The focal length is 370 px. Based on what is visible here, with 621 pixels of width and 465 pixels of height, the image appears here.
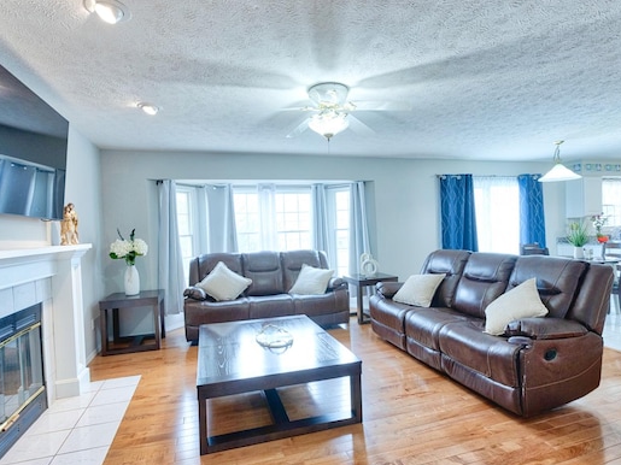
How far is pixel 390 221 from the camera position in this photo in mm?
5720

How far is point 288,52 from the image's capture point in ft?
7.01

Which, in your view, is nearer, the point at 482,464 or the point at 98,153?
the point at 482,464

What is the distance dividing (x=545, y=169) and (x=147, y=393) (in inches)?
272

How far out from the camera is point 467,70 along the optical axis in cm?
250

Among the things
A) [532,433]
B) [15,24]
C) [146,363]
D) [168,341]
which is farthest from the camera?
[168,341]

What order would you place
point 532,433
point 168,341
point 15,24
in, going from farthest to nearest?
point 168,341
point 532,433
point 15,24

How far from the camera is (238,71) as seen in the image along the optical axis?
239 cm

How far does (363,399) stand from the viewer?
2722 mm

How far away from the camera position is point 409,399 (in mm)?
2698

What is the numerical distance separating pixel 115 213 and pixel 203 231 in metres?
1.17

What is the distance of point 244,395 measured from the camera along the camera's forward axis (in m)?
2.85

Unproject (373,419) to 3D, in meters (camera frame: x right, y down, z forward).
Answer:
(0.41, 1.24, 2.42)

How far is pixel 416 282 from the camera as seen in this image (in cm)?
390

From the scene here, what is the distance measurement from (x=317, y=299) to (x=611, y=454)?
2.93 metres

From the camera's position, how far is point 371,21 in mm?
1841

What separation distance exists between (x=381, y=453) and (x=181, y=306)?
357cm

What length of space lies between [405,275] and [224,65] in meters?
4.38

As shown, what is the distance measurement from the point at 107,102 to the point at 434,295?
3484 mm

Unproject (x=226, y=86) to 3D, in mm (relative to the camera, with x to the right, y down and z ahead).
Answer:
(-601, -1038, 2633)

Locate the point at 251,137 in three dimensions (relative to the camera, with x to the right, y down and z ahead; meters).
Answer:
(-0.66, -1.06, 4.14)

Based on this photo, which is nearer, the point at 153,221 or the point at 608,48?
the point at 608,48

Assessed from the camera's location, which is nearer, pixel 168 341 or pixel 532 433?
pixel 532 433
